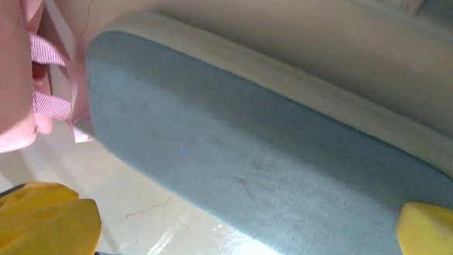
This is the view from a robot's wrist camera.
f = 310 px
To hold on to the strap at 52,106 with a single half-width crop, which side should I cut away, right or left?
A: right
B: left
-> A: right
Where would you grab the strap at 52,106, its right or left side, to pull it in toward the middle of the image?
A: left
B: right
-> B: right
